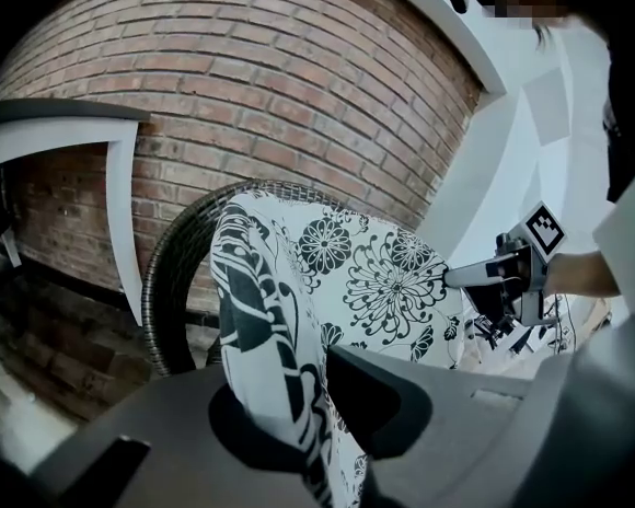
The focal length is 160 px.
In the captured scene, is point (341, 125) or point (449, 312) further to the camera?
point (341, 125)

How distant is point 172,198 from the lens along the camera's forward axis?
0.37m

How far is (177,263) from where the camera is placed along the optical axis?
18.2cm

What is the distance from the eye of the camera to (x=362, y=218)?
8.82 inches

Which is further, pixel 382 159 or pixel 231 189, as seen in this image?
pixel 382 159

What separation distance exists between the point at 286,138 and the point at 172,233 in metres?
0.36

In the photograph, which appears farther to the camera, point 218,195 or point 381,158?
point 381,158

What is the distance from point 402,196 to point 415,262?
1.416ft

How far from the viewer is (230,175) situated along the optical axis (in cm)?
39.5

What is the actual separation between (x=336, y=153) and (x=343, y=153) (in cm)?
2.0

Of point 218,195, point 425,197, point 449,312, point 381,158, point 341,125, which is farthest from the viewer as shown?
point 425,197

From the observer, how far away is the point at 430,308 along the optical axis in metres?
0.21

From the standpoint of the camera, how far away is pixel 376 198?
0.54m

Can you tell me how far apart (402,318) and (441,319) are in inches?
2.82

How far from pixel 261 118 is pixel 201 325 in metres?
0.80

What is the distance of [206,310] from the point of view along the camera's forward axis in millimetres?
589

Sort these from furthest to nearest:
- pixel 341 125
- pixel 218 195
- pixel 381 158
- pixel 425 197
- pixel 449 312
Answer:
pixel 425 197, pixel 381 158, pixel 341 125, pixel 218 195, pixel 449 312

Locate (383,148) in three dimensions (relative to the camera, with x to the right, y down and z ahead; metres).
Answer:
(0.205, -0.333, 0.452)

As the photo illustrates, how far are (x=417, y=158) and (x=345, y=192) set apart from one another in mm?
302

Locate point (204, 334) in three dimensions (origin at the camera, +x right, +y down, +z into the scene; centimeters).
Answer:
(-49.8, 34.8, 59.6)

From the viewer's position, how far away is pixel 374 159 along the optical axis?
1.525ft

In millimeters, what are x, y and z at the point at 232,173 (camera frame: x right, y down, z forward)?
(-226, -217, 394)

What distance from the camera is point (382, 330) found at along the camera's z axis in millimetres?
197
